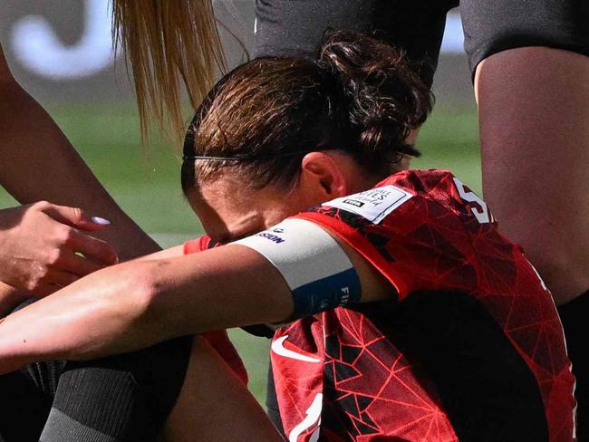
How far into the scene is pixel (x=557, y=9), counting from the camera? Measure in metres.
1.94

distance from camera to the white nike swoosh logo? Measure in metres.
1.88

Say the depth of pixel (x=349, y=70). Measure in metres.
1.89

Please report the distance between the lens and pixel (x=365, y=70). Measure in metres.
1.89

distance camera pixel (x=468, y=348)
Measure in metres.
1.72

How far is pixel (x=557, y=9) to the white nike swoosh logo at pixel (x=289, y=352)? Measure in metres.
0.48

Could you tell me how far apart pixel (x=365, y=70) and pixel (x=349, y=70) really are? Measure in metres.
0.02

